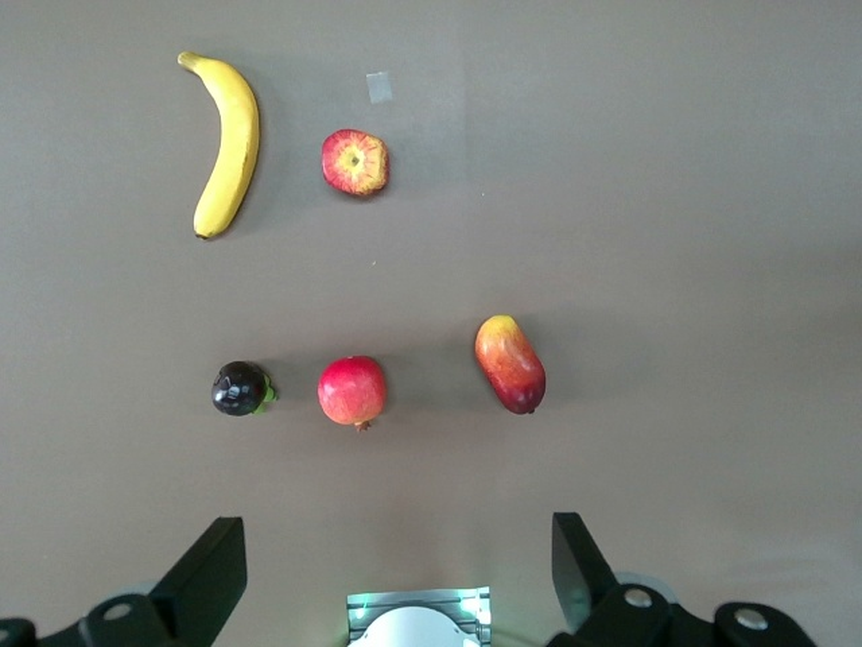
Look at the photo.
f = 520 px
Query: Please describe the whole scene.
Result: A few pieces of produce are spread out on a plain grey surface, including a curved yellow banana, a red and yellow apple and a small, shiny, dark round one with a green cap. Two black gripper fingers reach in from the bottom corners, with a white rounded part between them.
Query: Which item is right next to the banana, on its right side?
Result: The red and yellow apple
Query: If the end effector should aim straight at the apple near [357, 161], what in-plane move is needed, in metres?
Result: left by 0.069 m, up by 0.200 m
Query: How deep is the apple near [357, 161] relative to the fingertips, in the gripper's pointing direction, in metres?
Result: 0.381 m
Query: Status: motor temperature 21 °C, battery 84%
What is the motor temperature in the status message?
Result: 21 °C
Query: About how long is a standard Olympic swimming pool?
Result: A standard Olympic swimming pool is 50 metres long.
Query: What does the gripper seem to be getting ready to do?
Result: It seems to be getting ready to pick up one of the pieces of produce on the flat surface.
